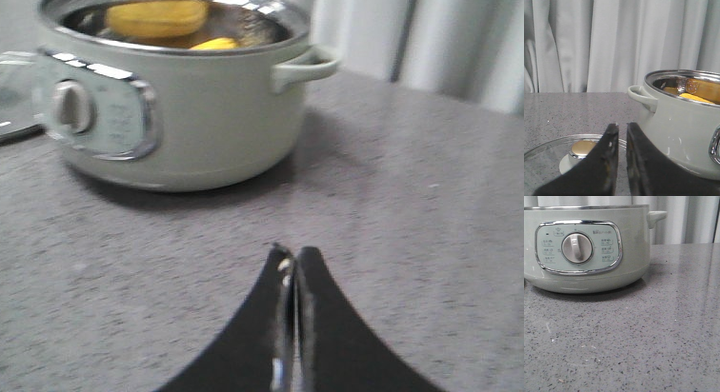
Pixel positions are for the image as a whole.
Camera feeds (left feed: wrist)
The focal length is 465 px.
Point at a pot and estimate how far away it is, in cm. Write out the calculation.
Pixel: (194, 127)
Opposite edges: (35, 81), (305, 89)
Apparent span = sqrt((305 - 35)**2 + (89 - 81)**2) = 270 px
Actual span ~ 21.7 cm
Depth = focal length * actual span / apparent span = 465 * 21.7 / 270 = 37.4 cm
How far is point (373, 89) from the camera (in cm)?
66.4
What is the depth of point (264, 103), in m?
0.373
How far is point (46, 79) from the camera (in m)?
0.357
